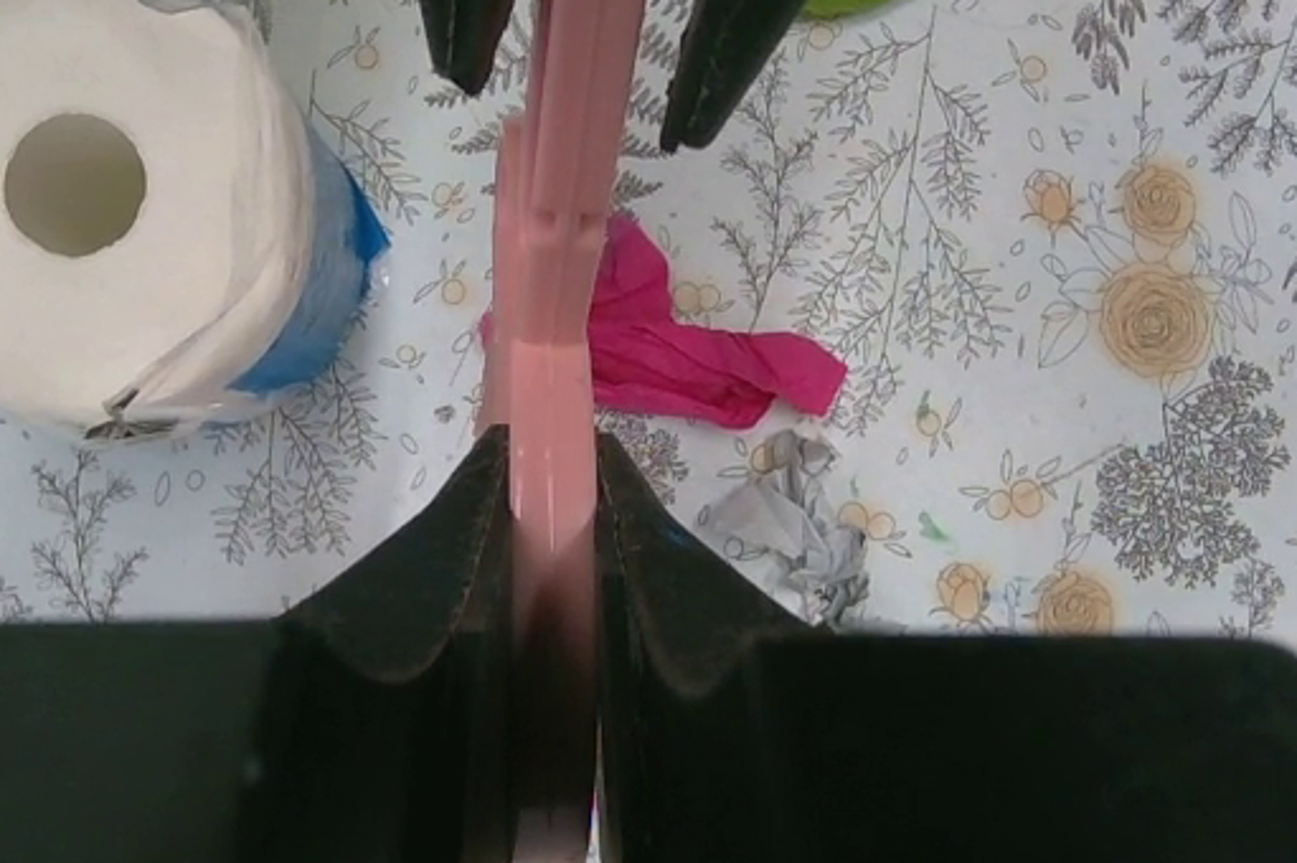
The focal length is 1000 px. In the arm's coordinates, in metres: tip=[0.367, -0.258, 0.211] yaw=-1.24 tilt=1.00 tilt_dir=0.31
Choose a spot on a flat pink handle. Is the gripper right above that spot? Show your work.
Flat pink handle: pixel (546, 257)
Going straight down, the gripper lands at: (554, 451)
Gap right in the picture: about -0.001 m
Gap up in the picture: about 0.022 m
Picture right, in the arm's axes = (cos(yaw), sin(yaw)) = (cos(-1.24), sin(-1.24)) = (0.325, -0.946)
Picture up, in the arm's axes = (-sin(yaw), cos(yaw)) = (0.946, 0.325)
Move = gap right * picture right + gap up * picture up = -0.001 * (0.325, -0.946) + 0.022 * (0.946, 0.325) = (0.020, 0.008) m
Target = tip + move = (0.367, -0.258) + (0.020, 0.008) = (0.387, -0.250) m
Distance to move = sqrt(0.020^2 + 0.008^2) = 0.022 m
Lined up (within 0.02 m)? 0.022 >= 0.02, so no
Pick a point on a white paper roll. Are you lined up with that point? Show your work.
White paper roll: pixel (79, 199)
Going straight down, the gripper lands at: (554, 451)
Gap right in the picture: about -0.114 m
Gap up in the picture: about 0.061 m
Picture right, in the arm's axes = (cos(yaw), sin(yaw)) = (cos(-1.24), sin(-1.24)) = (0.325, -0.946)
Picture up, in the arm's axes = (-sin(yaw), cos(yaw)) = (0.946, 0.325)
Move = gap right * picture right + gap up * picture up = -0.114 * (0.325, -0.946) + 0.061 * (0.946, 0.325) = (0.021, 0.128) m
Target = tip + move = (0.367, -0.258) + (0.021, 0.128) = (0.388, -0.130) m
Distance to move = sqrt(0.021^2 + 0.128^2) = 0.130 m
Lined up (within 0.02 m)? 0.130 >= 0.02, so no
